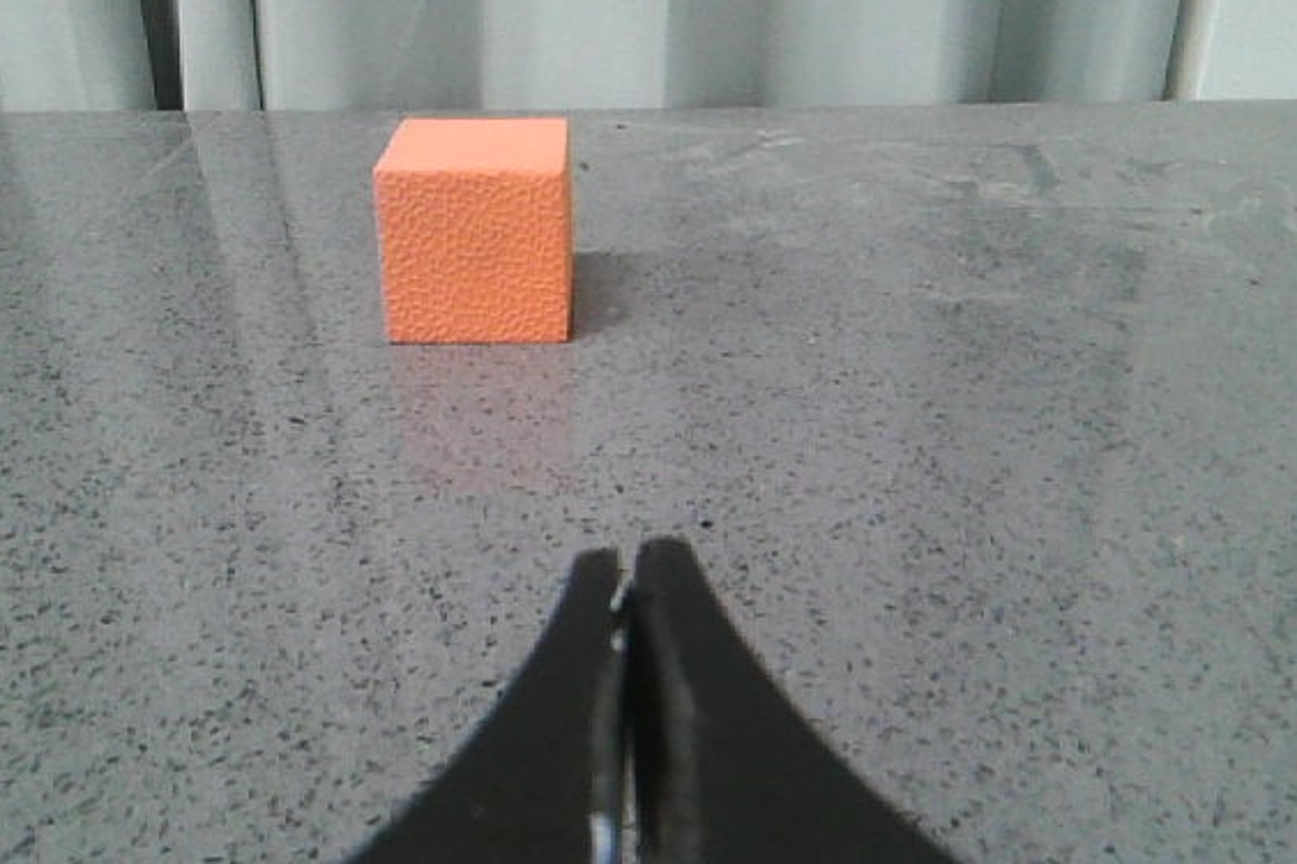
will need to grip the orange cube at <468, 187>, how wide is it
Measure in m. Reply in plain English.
It measures about 0.060 meters.
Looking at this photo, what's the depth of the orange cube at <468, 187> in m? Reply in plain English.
Roughly 0.353 meters.
